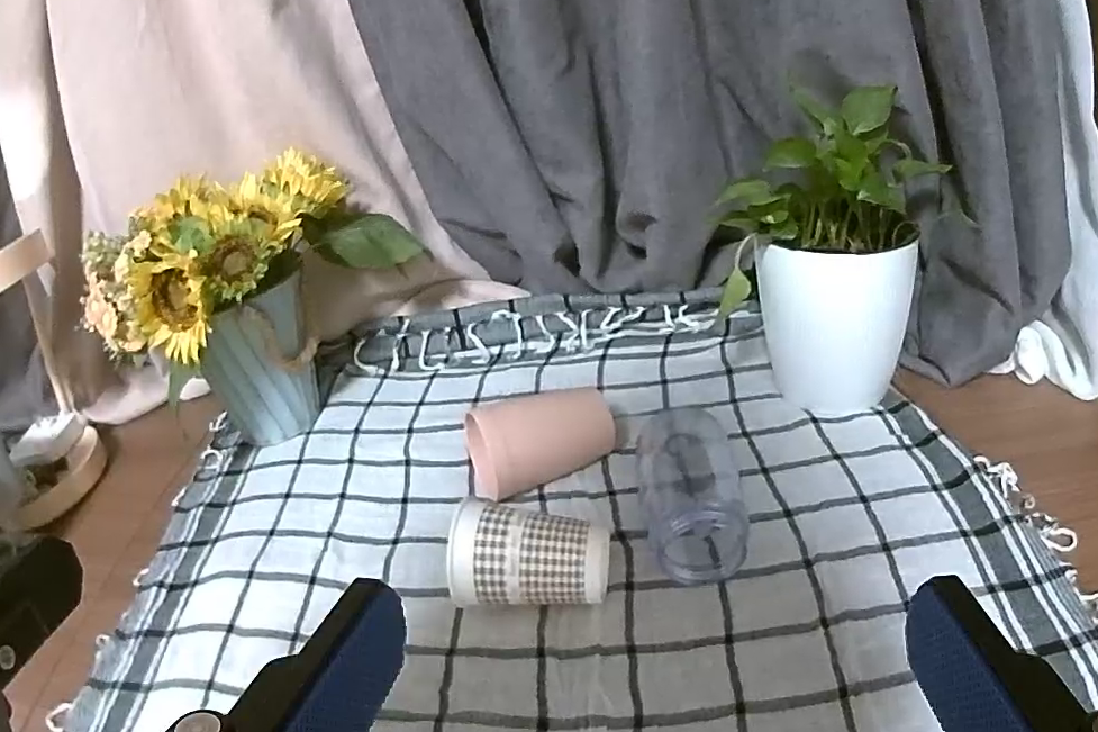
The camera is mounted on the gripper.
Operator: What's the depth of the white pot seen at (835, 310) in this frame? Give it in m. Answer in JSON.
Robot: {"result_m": 0.533}
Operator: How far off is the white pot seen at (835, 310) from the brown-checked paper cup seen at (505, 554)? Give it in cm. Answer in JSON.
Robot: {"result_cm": 31.3}
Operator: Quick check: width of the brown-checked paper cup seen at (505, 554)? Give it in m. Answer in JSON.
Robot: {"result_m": 0.059}
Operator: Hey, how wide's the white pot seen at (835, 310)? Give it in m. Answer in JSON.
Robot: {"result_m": 0.121}
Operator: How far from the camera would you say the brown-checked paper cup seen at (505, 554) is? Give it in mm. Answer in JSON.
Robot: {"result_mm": 402}
